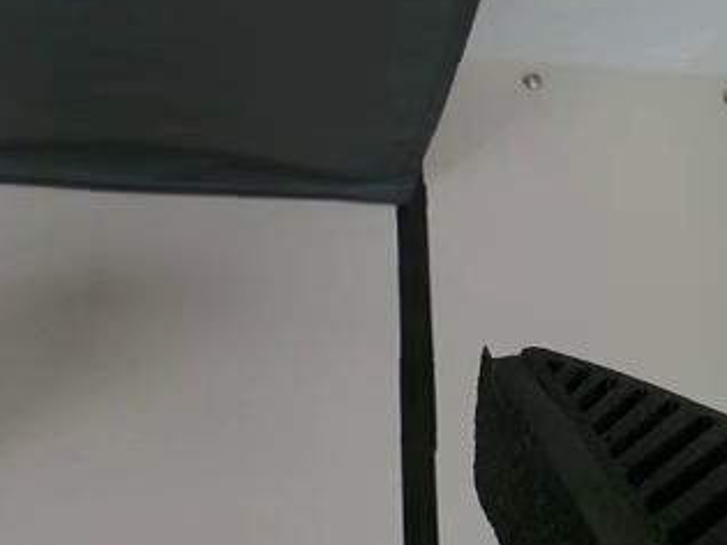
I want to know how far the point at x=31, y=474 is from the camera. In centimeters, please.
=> 44.6 centimeters.
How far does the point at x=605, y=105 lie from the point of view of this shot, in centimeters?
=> 64.6 centimeters.
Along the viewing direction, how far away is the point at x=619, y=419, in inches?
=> 4.1 inches.
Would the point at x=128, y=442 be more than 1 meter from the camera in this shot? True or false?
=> False.
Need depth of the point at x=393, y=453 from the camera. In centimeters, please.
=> 48.9 centimeters.
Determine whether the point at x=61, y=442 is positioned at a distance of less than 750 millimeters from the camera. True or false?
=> True.
